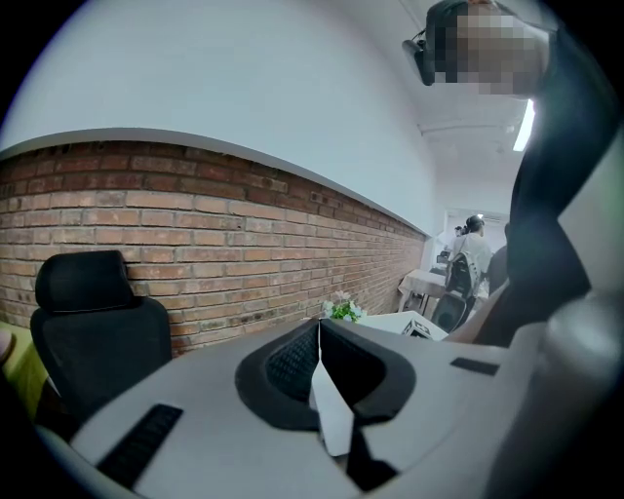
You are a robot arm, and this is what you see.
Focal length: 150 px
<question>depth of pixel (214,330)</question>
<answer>Approximately 0.5 m.</answer>
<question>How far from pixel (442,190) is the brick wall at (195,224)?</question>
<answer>Approximately 4.1 m.</answer>
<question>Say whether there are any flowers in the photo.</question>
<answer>Yes, there are some white flowers with green leaves.</answer>
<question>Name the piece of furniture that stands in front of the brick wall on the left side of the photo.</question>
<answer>a black office chair</answer>
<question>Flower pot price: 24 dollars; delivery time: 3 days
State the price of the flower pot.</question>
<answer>24 dollars</answer>
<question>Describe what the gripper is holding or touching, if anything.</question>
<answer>A flat white piece is between the gripper's black jaws.</answer>
